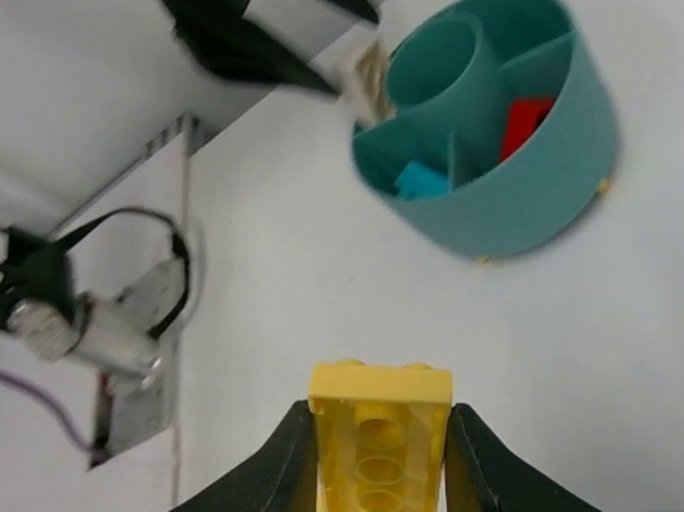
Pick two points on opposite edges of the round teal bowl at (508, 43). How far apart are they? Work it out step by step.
Physical size ≈ 14.2 cm
Edges: (408, 37), (581, 210)
Apparent size = √((581 - 408)² + (210 - 37)²) = 245 px
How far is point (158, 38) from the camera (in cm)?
68.8
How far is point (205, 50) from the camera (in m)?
0.336
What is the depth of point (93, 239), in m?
0.770
